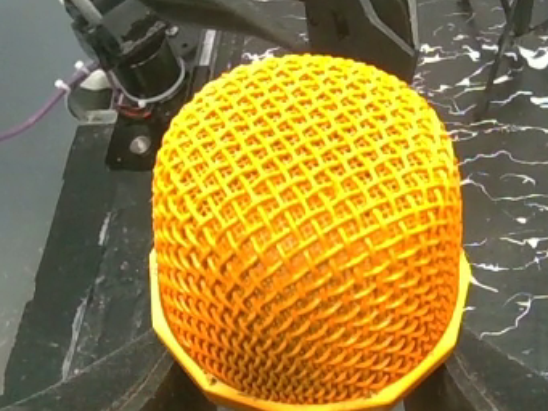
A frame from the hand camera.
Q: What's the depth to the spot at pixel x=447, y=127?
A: 54.6 centimetres
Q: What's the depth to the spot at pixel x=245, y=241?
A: 7.1 centimetres
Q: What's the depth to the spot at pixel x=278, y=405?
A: 8.2 centimetres
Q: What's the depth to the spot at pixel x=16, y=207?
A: 61.1 centimetres
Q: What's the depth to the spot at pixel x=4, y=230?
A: 60.0 centimetres
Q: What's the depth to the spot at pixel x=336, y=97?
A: 7.8 centimetres
